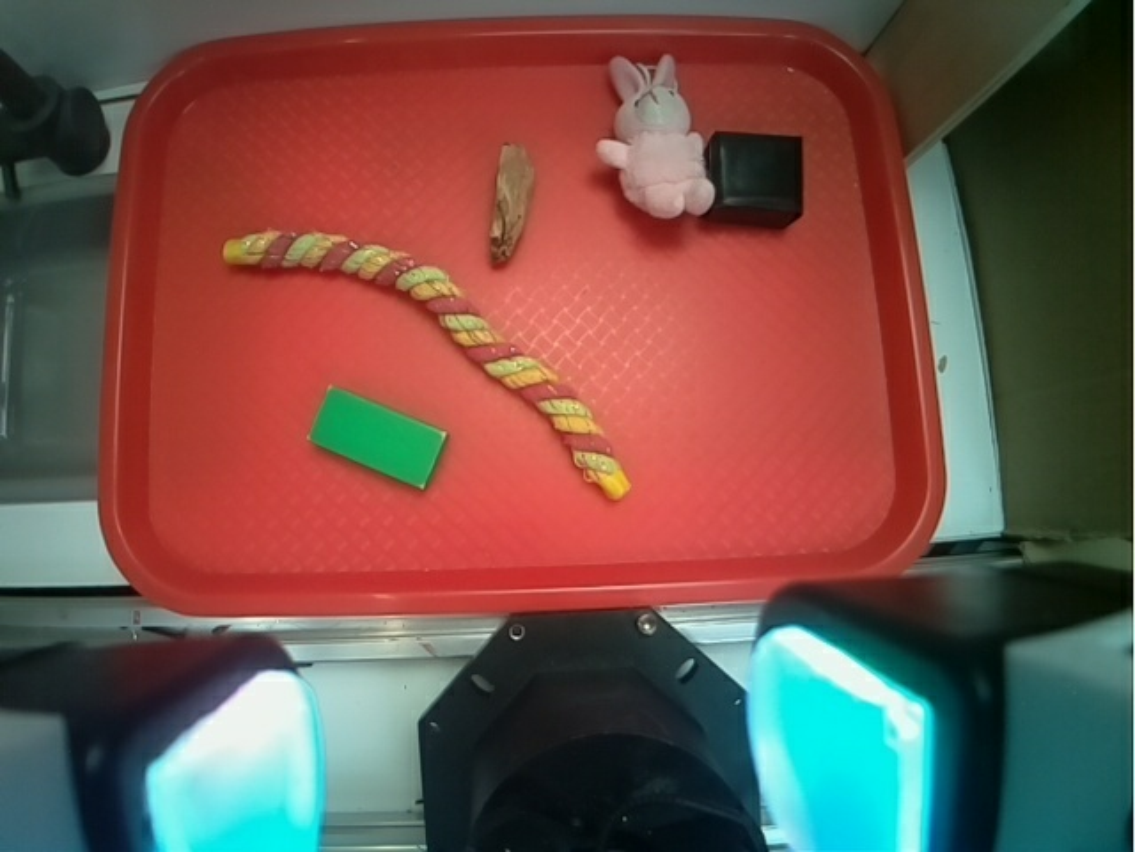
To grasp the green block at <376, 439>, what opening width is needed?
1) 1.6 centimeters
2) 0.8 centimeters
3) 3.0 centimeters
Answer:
3
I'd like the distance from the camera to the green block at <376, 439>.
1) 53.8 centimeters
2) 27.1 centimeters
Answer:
2
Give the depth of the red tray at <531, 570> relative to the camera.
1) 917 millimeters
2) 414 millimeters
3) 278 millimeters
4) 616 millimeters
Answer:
3
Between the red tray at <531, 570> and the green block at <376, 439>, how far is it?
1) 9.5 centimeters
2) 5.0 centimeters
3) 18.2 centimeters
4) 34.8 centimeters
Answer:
1
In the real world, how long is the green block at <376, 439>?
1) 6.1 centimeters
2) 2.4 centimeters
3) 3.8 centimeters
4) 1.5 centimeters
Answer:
1
